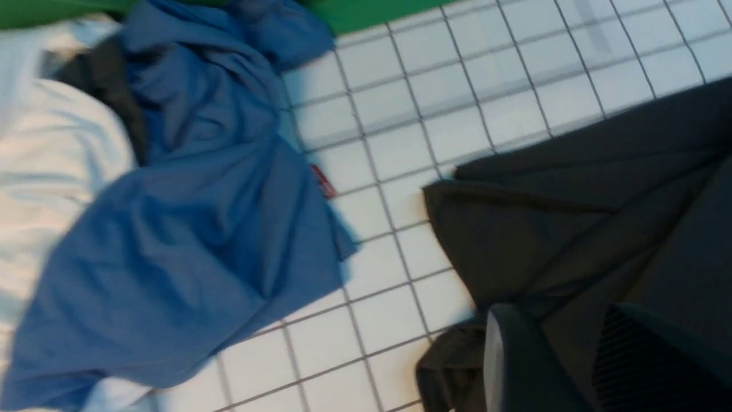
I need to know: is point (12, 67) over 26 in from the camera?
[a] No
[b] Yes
a
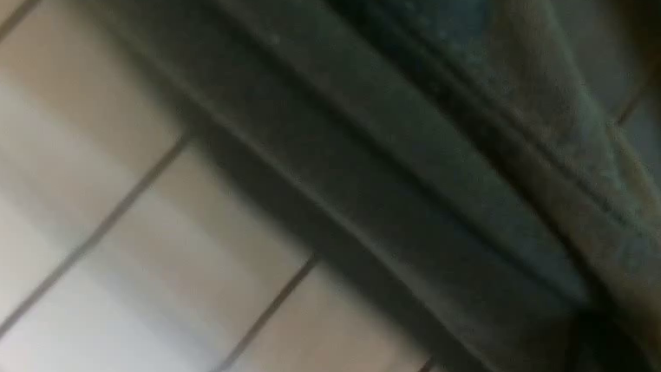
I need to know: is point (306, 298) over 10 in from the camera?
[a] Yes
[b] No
b
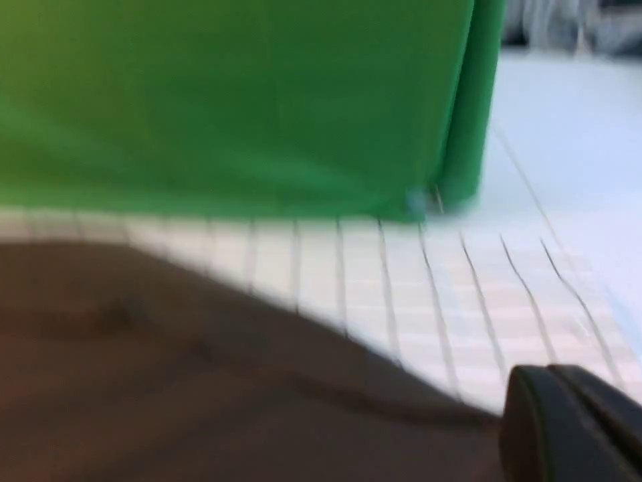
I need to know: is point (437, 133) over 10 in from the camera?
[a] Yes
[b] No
a
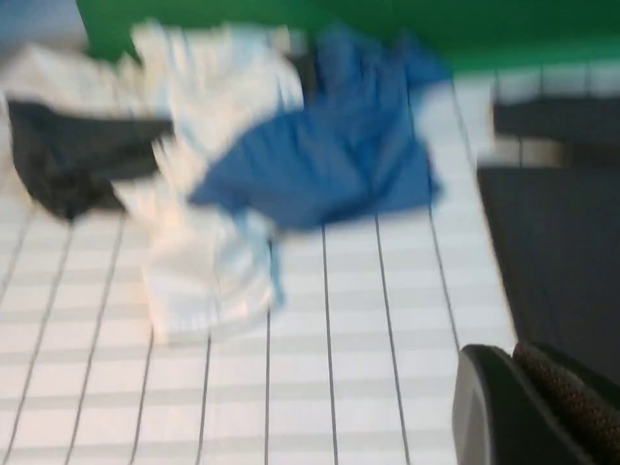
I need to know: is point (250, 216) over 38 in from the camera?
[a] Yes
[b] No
b
